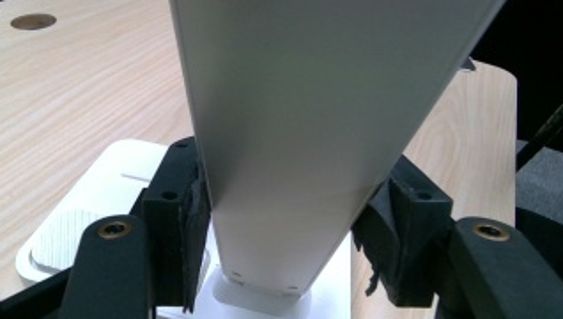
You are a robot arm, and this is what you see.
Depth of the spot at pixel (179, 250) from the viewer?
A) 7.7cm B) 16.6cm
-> A) 7.7cm
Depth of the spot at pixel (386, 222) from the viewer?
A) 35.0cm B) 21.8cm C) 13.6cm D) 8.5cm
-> D) 8.5cm
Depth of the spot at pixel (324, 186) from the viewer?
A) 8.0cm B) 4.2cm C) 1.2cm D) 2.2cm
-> A) 8.0cm
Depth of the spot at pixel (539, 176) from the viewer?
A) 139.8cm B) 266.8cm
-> A) 139.8cm
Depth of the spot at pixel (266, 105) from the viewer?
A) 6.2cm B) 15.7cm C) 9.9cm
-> A) 6.2cm
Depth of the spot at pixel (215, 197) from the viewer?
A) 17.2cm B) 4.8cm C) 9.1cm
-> C) 9.1cm
